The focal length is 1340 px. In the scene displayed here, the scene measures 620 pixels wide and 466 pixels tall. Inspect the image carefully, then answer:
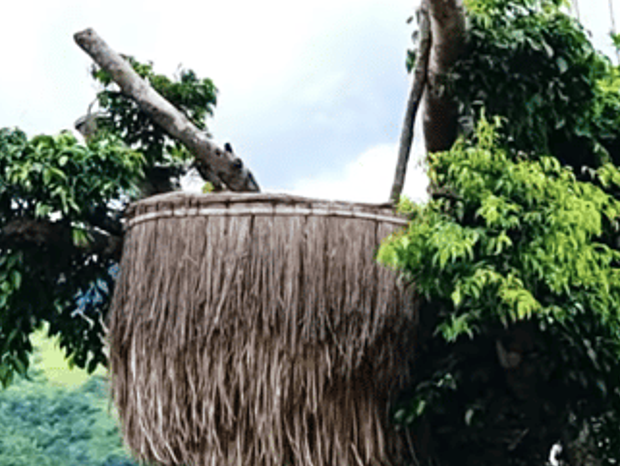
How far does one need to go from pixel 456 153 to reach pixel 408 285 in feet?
1.99

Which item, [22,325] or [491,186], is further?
[22,325]

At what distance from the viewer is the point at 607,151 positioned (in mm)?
6587

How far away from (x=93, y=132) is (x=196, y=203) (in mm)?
1953

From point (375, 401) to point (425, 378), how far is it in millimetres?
269

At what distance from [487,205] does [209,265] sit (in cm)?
118

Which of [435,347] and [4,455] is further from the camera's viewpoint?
[4,455]

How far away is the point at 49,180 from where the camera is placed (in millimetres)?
6346

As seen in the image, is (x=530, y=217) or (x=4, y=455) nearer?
(x=530, y=217)

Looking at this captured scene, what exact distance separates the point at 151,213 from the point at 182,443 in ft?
3.26

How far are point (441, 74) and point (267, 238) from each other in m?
1.24

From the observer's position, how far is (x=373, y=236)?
18.7 ft

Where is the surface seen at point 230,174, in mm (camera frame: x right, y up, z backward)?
(-399, 296, -6939)

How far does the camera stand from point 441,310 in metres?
5.77

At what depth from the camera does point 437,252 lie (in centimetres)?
543

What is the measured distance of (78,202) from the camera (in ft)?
21.1

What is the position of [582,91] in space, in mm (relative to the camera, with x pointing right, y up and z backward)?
(1311, 682, -6382)

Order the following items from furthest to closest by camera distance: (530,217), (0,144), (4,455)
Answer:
1. (4,455)
2. (0,144)
3. (530,217)

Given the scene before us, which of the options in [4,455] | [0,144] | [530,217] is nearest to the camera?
[530,217]

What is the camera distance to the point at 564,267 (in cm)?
547

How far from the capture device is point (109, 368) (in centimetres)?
618

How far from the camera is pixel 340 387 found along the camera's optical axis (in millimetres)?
5730

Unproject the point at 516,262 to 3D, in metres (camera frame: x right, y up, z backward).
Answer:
(0.86, -0.12, -5.50)
